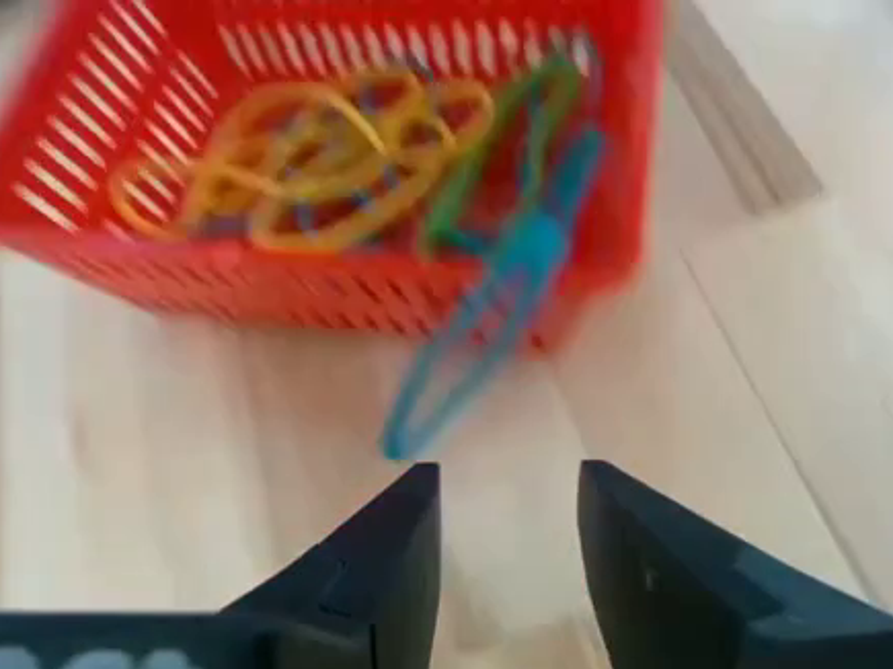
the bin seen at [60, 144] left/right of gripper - Left.
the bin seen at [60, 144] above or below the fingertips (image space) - Above.
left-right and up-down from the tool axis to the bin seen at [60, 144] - Left: 4.5in, then up: 2.1in.
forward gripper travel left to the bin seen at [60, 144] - 3.4in.
